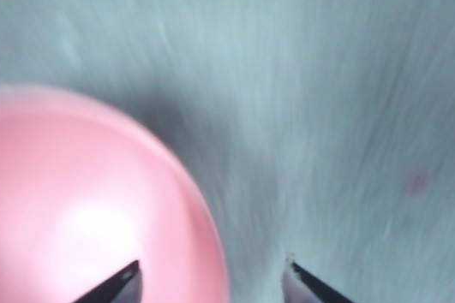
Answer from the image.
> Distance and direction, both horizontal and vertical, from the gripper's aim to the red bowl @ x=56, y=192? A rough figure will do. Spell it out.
Eight centimetres left / one centimetre up.
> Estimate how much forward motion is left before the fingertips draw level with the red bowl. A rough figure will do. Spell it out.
Six centimetres.
